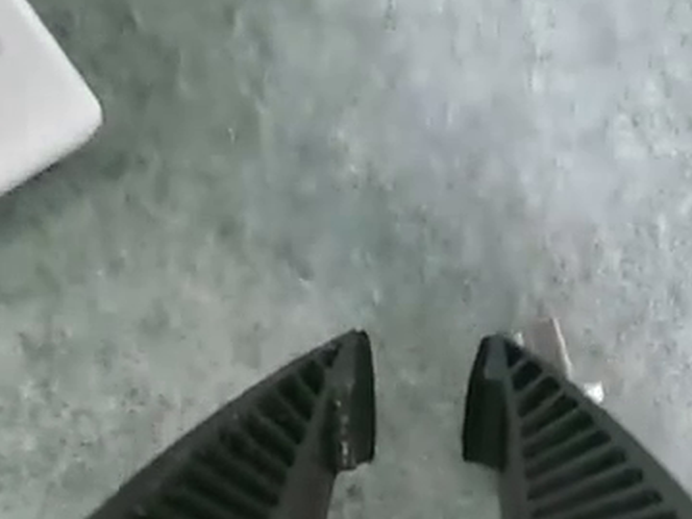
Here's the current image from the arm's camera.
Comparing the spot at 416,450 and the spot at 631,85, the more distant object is the spot at 631,85.
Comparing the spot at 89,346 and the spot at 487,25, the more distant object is the spot at 487,25.
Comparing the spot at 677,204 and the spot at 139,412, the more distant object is the spot at 677,204.
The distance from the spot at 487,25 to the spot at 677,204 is 7 cm.
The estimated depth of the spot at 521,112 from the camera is 22 cm.
